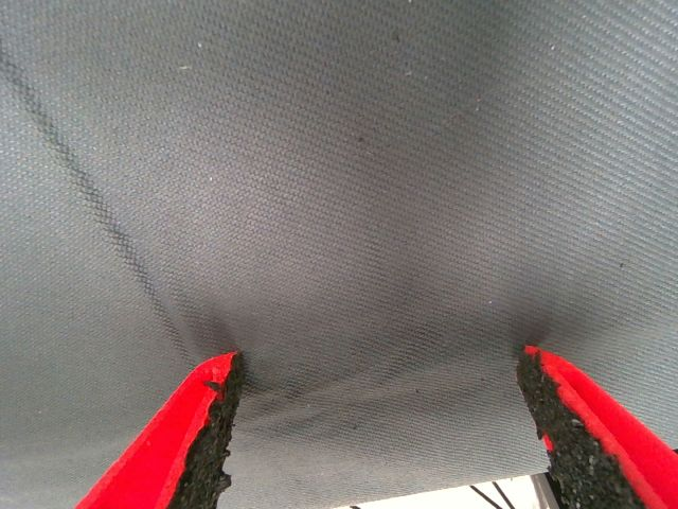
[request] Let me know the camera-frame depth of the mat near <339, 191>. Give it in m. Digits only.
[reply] 0.080
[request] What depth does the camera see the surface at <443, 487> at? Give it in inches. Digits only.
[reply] 5.1
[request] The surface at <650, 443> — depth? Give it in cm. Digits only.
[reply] 6.4
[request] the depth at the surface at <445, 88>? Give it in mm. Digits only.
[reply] 72
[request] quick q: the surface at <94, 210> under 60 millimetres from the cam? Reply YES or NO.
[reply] NO.
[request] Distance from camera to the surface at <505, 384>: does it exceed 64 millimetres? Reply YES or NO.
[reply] YES.
